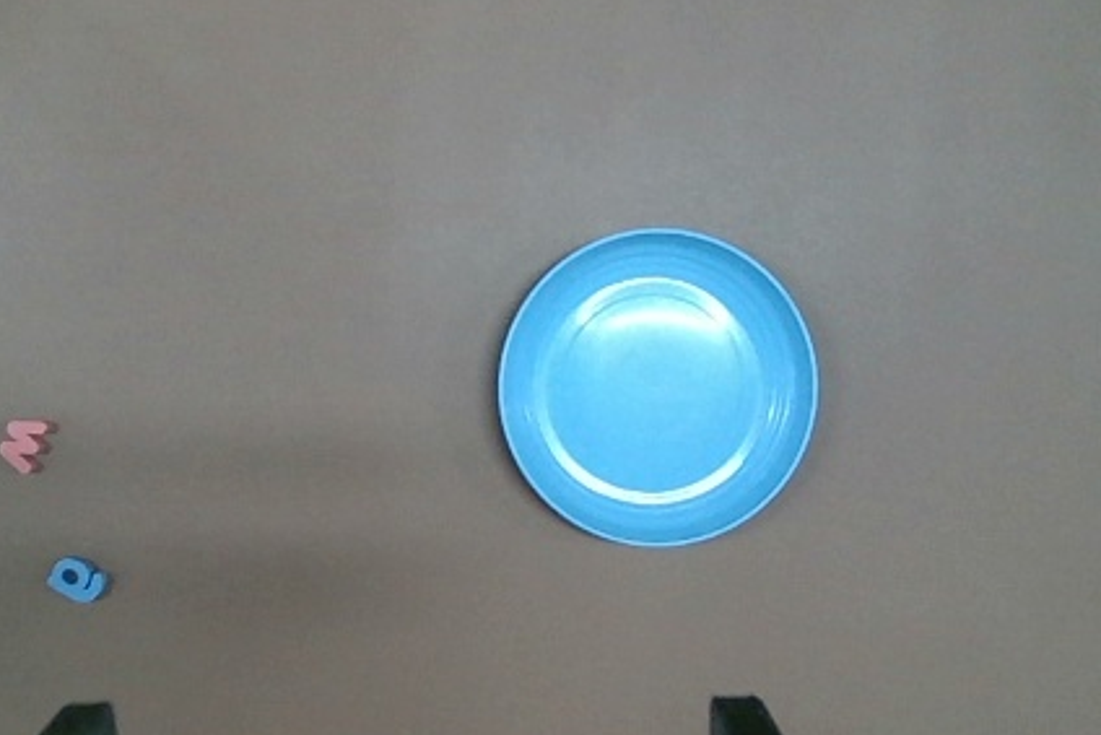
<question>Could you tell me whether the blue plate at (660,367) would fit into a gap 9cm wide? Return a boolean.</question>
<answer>false</answer>
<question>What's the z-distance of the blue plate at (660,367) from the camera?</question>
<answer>64.1cm</answer>
